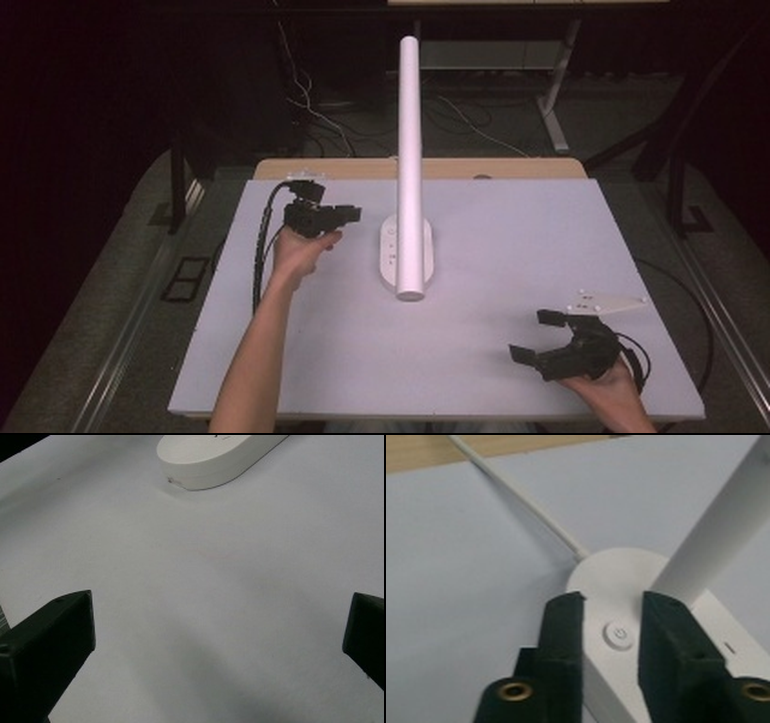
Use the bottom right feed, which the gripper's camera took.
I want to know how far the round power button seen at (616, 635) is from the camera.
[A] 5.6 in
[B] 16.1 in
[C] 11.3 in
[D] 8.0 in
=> D
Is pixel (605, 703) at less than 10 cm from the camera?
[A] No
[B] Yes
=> A
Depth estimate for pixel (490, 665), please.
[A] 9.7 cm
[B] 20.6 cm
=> B
